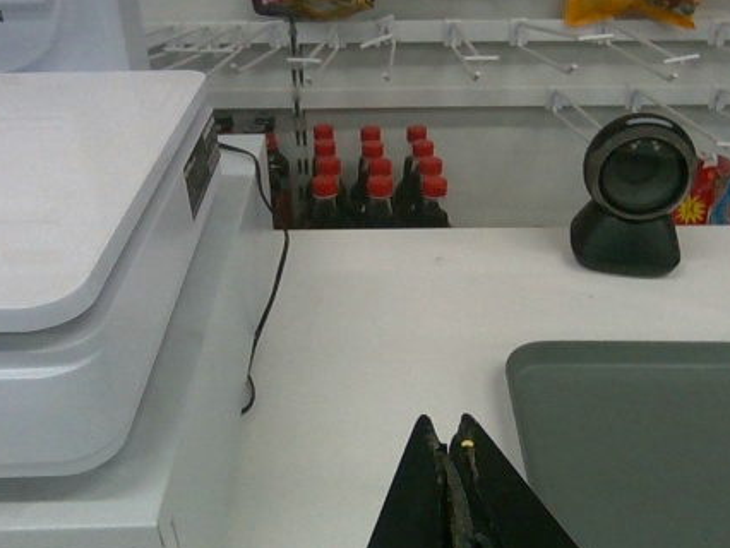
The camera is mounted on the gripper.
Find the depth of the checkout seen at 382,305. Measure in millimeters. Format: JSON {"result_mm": 576}
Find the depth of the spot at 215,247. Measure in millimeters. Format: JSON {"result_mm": 434}
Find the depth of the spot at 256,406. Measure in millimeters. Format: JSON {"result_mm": 468}
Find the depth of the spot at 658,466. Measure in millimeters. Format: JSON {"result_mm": 411}
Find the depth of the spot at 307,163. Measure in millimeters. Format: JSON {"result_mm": 1095}
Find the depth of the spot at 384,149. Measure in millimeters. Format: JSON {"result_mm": 1045}
